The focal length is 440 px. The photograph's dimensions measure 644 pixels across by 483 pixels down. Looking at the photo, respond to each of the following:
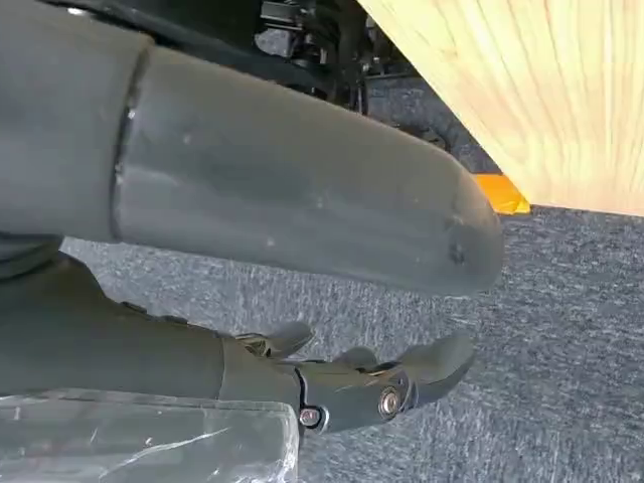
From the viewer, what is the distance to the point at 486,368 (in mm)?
650

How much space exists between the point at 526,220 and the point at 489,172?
0.101 m

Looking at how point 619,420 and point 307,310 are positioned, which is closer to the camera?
point 619,420

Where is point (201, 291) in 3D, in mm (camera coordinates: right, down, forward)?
(-269, 113, 1008)

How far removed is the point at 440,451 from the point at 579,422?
215 millimetres

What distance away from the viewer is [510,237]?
64.6 centimetres

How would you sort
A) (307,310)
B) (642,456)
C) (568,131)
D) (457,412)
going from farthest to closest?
(307,310) > (457,412) > (642,456) > (568,131)

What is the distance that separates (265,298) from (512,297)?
0.488 meters

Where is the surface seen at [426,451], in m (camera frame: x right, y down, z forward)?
(0.170, 0.341, 0.690)

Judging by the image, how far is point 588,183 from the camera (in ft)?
1.338

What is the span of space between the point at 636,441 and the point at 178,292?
36.06 inches

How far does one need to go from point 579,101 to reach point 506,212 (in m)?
0.428

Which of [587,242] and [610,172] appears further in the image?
[587,242]

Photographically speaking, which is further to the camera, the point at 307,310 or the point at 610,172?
the point at 307,310

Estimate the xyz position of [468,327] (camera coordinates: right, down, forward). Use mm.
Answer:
(232, 136, 671)

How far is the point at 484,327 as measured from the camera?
657 millimetres

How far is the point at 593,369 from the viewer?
57.3cm

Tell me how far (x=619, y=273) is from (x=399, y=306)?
1.096ft

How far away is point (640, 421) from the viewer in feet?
1.774

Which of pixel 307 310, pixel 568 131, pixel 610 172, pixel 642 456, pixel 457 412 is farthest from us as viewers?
pixel 307 310

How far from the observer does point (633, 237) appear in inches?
21.95

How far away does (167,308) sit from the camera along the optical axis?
1.063 m

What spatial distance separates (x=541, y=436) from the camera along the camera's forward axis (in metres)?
0.600
